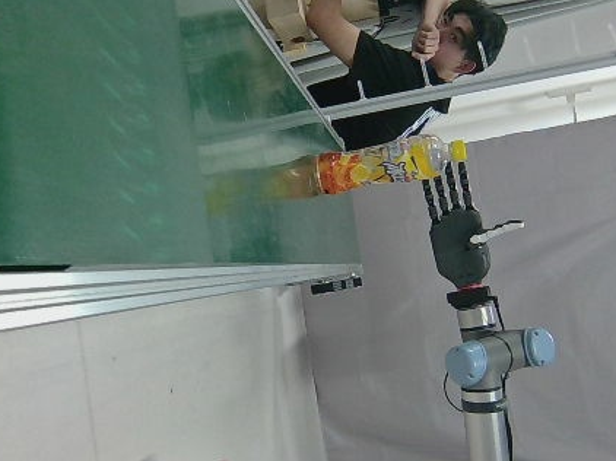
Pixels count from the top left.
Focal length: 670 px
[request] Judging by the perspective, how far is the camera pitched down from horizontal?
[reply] 9°
